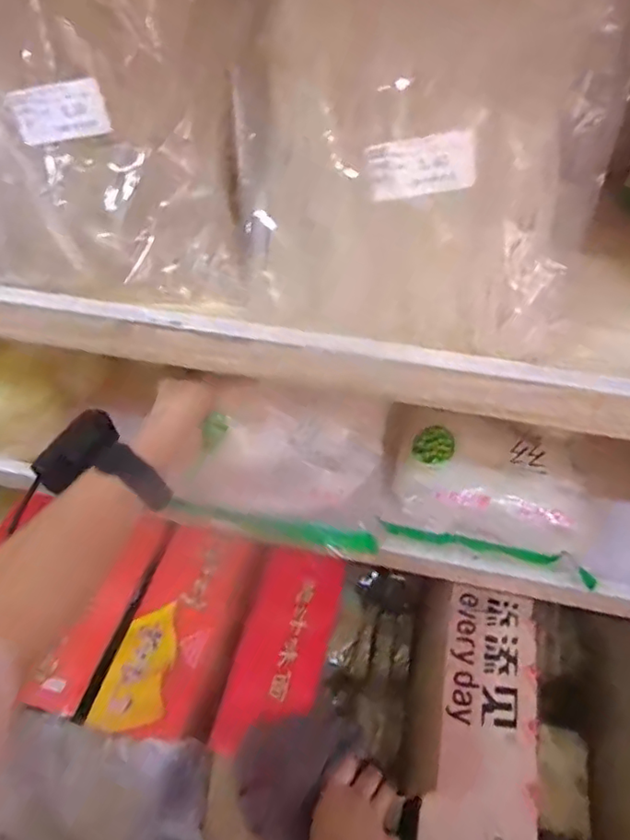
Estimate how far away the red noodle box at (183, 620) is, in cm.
67.2
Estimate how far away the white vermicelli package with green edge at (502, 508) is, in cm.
58.4
